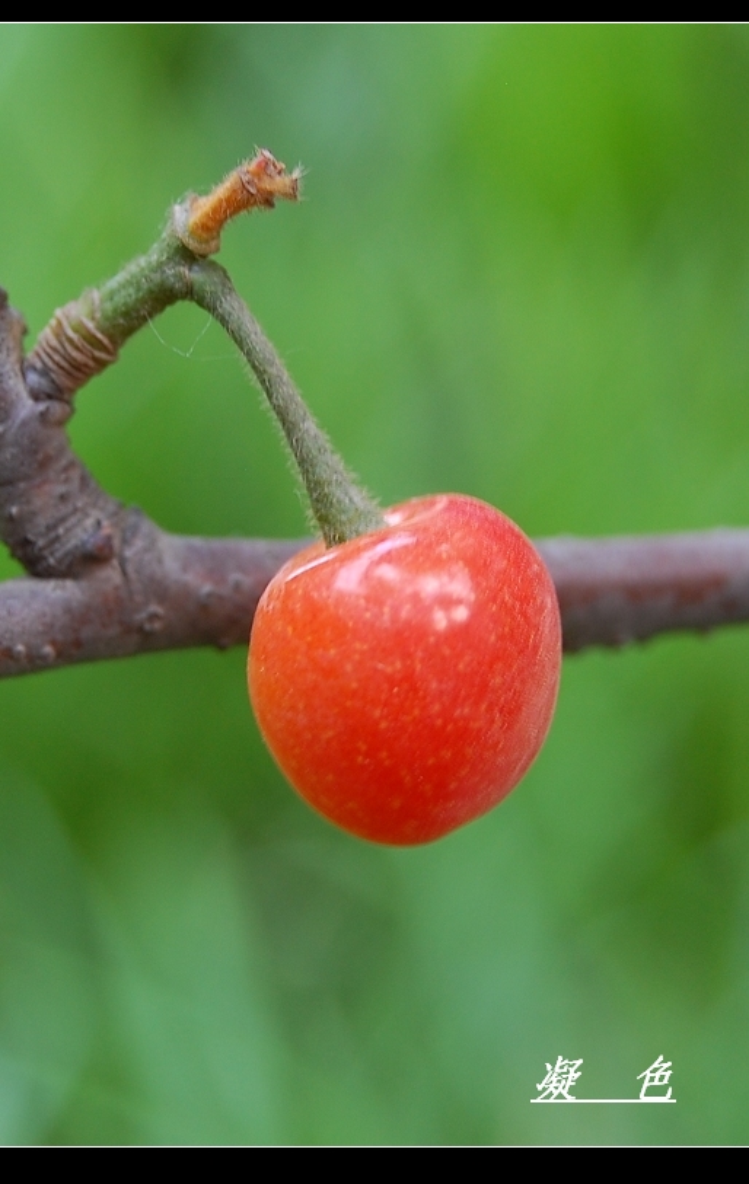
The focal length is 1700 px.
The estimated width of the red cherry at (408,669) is 13 mm.
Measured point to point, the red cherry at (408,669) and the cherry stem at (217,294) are 17 mm apart.
